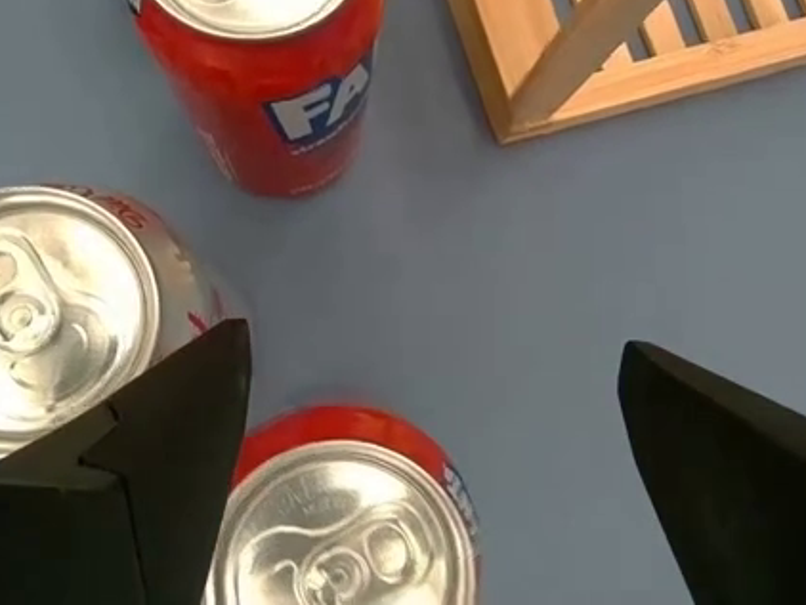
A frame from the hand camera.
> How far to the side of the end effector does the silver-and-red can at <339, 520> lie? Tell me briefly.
Close to 20 mm to the left.
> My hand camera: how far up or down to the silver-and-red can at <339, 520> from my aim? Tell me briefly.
That's 37 mm down, gripper frame.
